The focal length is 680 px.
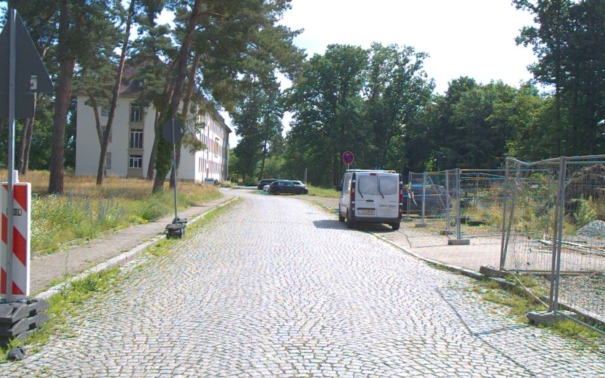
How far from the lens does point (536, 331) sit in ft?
25.0

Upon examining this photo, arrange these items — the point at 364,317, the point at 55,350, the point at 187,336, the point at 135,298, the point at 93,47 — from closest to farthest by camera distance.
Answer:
the point at 55,350
the point at 187,336
the point at 364,317
the point at 135,298
the point at 93,47

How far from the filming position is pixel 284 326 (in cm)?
718

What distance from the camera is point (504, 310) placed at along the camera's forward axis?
29.6ft

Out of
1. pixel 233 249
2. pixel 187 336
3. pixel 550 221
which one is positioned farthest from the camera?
pixel 550 221

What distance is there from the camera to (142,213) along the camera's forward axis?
72.8 ft

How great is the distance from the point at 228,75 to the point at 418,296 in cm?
2657

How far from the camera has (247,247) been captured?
50.2ft

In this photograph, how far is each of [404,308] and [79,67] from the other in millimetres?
25510

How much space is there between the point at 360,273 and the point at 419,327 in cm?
416

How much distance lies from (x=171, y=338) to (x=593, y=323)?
466 centimetres

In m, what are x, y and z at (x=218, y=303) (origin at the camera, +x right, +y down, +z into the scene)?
(-1.04, 1.34, 8.39)

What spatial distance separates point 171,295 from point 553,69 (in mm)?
76742

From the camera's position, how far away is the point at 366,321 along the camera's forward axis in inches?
300

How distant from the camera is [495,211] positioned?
26.4 m

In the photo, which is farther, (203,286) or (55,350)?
(203,286)

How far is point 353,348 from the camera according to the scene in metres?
6.34

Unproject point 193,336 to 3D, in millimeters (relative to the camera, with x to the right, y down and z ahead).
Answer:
(-1086, 1395, 6743)

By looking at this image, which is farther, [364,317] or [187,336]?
[364,317]

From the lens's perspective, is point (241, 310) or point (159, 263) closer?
point (241, 310)

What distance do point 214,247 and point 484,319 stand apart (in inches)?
326

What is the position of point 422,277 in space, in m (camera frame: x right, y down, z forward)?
(2.05, 1.45, 11.73)

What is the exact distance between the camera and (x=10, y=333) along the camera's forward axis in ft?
20.5
